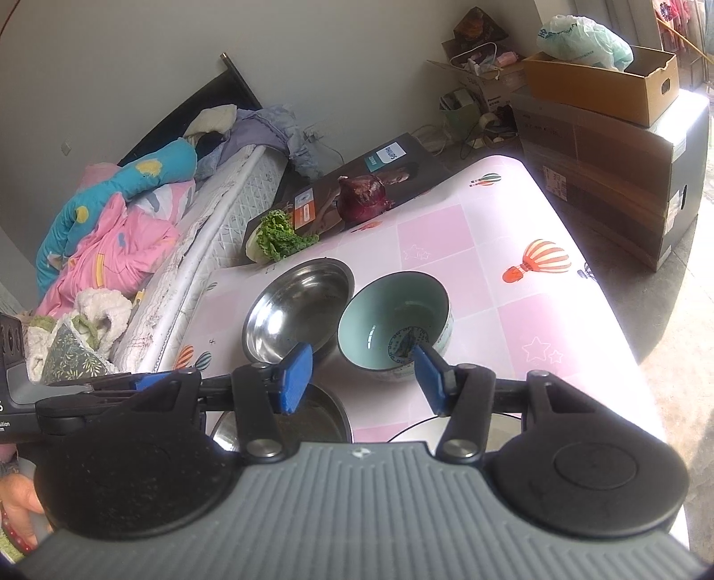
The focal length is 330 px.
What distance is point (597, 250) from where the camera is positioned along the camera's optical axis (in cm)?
81.4

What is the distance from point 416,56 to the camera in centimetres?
148.3

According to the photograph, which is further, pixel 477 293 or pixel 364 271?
pixel 364 271

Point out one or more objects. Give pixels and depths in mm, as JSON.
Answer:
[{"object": "bed", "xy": [217, 214], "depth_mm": 997}]

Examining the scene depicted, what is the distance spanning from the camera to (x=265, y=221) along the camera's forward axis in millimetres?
692

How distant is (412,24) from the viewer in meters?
1.360

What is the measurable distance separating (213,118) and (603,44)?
5.713ft

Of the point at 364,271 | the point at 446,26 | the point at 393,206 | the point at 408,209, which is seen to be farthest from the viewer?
the point at 446,26

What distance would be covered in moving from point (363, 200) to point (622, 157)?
2.089ft

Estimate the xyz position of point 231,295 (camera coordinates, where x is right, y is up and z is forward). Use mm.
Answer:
(-249, -44, 611)

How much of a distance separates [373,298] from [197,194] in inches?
47.95

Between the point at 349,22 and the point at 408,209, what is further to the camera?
the point at 349,22

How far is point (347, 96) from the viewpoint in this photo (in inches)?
64.37

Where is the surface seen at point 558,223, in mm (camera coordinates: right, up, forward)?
(272, 68, 402)

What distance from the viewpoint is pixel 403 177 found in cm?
71.2

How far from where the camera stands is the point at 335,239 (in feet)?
1.920

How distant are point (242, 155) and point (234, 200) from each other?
33.0 cm

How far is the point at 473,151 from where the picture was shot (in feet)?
4.785
